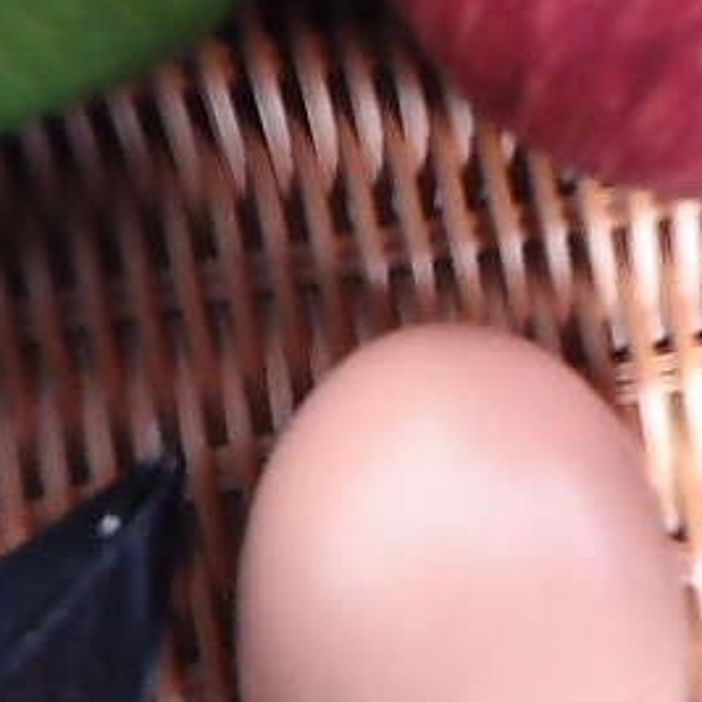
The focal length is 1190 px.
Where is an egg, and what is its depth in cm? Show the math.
Location: (464, 632)
Edges: (240, 578), (682, 578)
Size in pixels = 682 - 240 = 442 px
Physical size: about 4.1 cm
Distance = focal length * physical size / size in pixels = 1190 * 4.1 / 442 = 11.0 cm
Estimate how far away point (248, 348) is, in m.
0.14
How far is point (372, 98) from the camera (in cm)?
13.9
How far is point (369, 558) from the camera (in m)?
0.10
